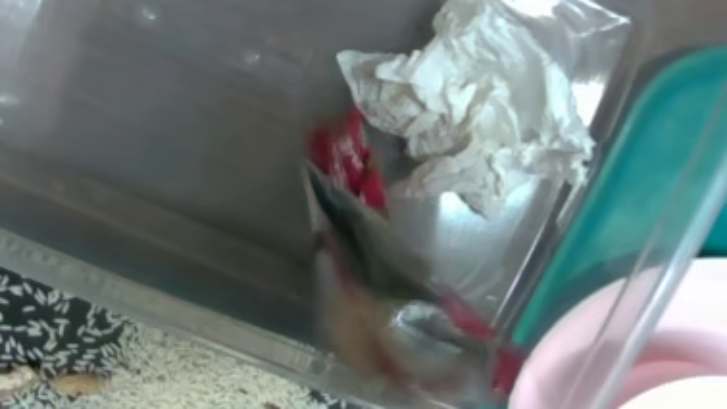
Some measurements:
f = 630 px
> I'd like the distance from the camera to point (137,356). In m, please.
Roughly 0.309 metres
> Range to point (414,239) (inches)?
Roughly 11.7 inches
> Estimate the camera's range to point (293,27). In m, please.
Roughly 0.285 metres
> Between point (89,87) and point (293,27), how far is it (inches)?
Roughly 3.9 inches
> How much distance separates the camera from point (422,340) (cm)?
Roughly 27.2 centimetres
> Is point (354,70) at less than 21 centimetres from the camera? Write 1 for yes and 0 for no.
0
